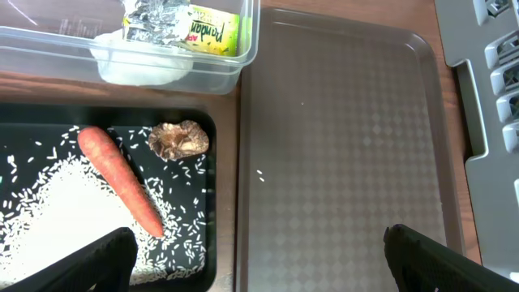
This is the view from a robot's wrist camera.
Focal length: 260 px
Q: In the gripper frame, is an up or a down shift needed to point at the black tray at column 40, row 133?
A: Down.
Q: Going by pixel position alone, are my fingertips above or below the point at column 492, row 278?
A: Above.
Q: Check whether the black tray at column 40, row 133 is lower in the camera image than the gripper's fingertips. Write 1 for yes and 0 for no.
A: 0.
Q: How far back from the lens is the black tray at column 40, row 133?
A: 278 mm.
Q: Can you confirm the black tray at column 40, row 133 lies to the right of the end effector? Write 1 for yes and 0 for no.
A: 0
